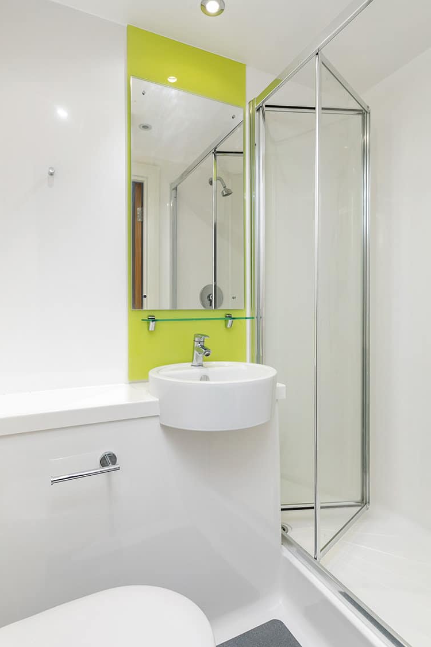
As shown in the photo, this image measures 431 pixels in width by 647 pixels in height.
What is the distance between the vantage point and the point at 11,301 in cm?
135

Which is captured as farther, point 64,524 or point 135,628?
point 64,524

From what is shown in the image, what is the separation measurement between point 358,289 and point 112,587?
5.00ft

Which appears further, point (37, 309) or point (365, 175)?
point (365, 175)

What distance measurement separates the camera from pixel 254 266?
1850mm

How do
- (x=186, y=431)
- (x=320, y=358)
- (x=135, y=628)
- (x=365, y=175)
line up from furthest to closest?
(x=365, y=175)
(x=320, y=358)
(x=186, y=431)
(x=135, y=628)

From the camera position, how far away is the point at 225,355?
1.80 meters

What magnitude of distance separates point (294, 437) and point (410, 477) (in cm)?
66

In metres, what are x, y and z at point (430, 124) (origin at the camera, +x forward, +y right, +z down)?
(1.72, 0.98, -0.91)

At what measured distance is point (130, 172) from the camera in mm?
1537

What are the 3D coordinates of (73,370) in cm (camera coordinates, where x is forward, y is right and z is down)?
(146, -53, 17)

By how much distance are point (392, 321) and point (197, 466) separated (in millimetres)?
1235

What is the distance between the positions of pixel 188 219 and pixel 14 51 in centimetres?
83

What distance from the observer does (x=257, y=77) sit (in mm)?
1833

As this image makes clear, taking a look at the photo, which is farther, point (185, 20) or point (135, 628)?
point (185, 20)

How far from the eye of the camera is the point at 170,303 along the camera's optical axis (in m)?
1.64

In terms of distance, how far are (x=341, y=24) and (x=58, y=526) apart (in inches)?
71.0

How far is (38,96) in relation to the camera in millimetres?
1380

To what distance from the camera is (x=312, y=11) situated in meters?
1.47

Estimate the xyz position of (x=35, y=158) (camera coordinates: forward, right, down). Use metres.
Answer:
(1.38, -0.64, -0.59)

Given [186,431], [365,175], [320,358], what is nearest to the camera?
[186,431]

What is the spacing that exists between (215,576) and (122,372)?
79 cm

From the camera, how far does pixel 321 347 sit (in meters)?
1.58
